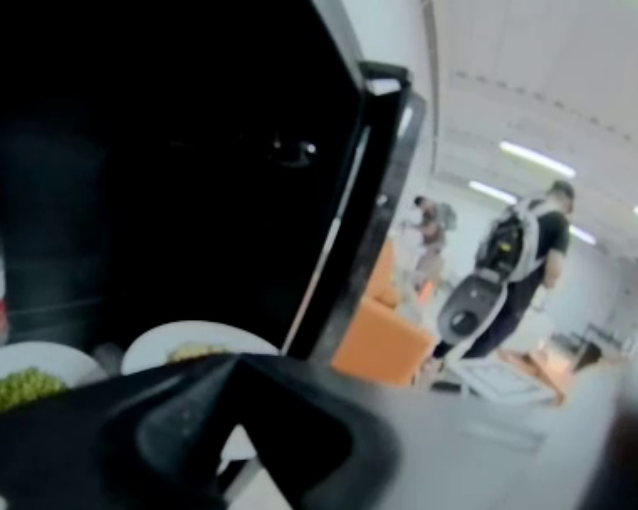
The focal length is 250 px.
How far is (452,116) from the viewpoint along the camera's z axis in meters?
3.658

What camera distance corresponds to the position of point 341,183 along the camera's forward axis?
25.9cm

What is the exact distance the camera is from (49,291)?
242 millimetres

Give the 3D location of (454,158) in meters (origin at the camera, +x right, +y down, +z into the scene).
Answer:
(2.802, -1.836, 4.928)

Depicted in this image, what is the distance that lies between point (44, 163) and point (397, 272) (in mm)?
2501

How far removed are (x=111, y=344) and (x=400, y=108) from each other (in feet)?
1.972

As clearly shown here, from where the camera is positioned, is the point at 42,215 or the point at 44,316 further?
the point at 44,316

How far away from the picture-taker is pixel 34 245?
0.204 meters

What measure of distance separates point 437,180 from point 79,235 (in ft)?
19.676

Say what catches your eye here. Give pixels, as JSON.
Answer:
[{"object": "green-food plate", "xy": [15, 391]}, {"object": "person", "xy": [517, 262]}]

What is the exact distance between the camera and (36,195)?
0.186 metres

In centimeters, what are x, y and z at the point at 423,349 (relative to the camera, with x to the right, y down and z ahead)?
(50.1, 43.7, 119.3)

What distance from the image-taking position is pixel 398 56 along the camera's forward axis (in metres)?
1.390

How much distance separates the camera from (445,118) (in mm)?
3799

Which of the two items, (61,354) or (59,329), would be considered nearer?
(61,354)

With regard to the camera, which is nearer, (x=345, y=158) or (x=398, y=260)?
(x=345, y=158)

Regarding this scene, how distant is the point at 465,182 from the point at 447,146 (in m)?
0.868

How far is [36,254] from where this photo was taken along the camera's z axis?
209 millimetres
